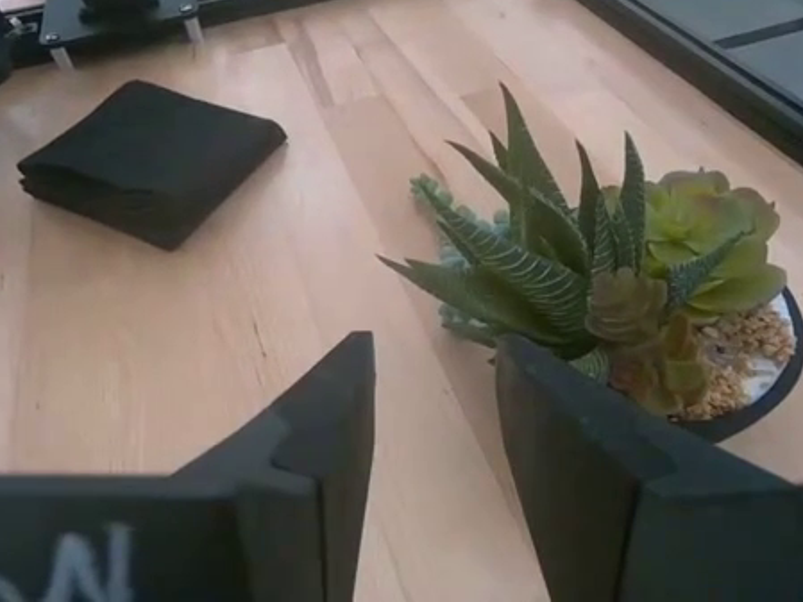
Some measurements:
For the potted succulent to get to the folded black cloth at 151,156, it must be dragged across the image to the left.
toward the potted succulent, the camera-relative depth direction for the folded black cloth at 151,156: closer
